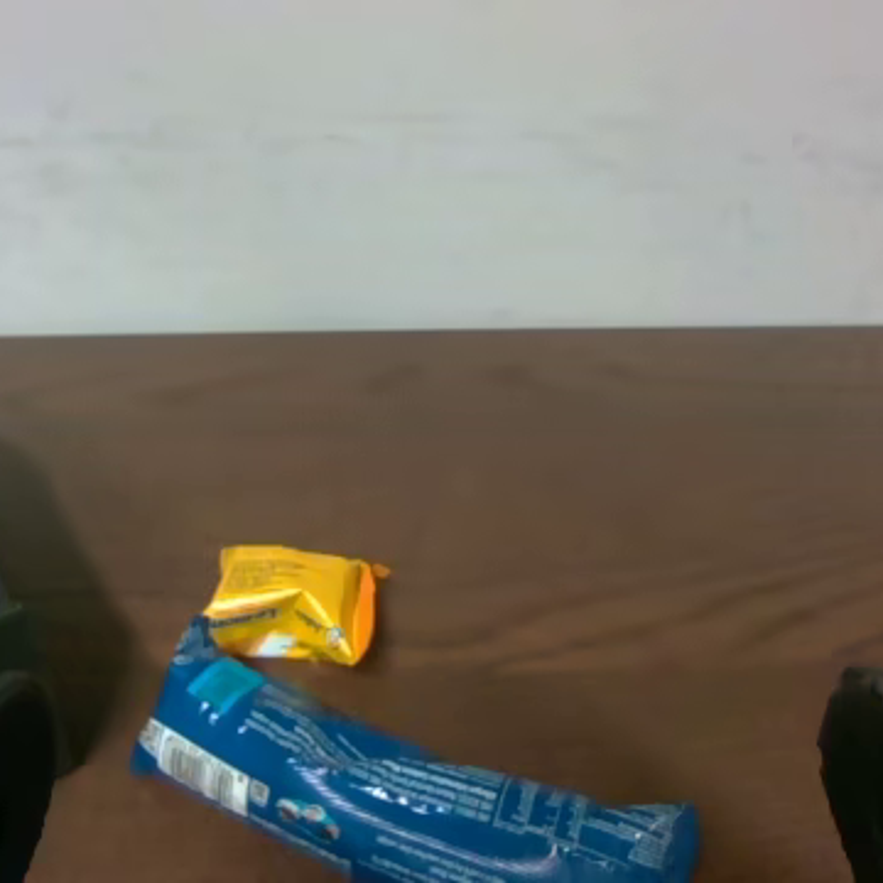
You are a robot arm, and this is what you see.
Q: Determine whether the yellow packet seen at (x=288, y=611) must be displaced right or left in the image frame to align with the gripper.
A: right
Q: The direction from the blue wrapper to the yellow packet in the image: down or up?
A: up
